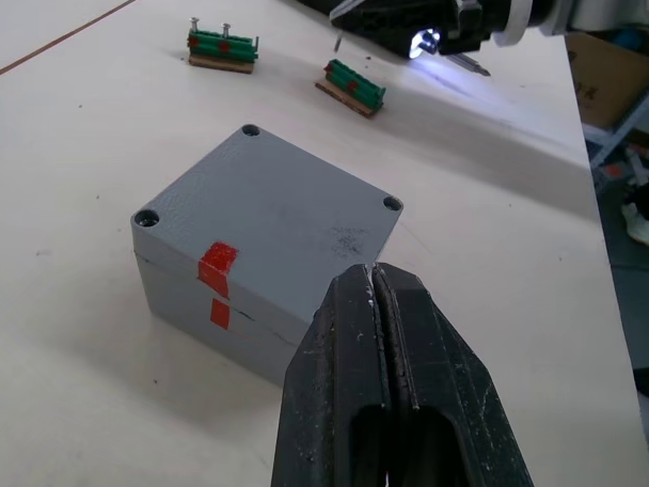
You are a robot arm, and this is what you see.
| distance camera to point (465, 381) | 6.2 cm |
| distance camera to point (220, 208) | 14.6 cm |
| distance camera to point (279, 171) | 16.6 cm |
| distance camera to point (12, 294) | 16.7 cm |
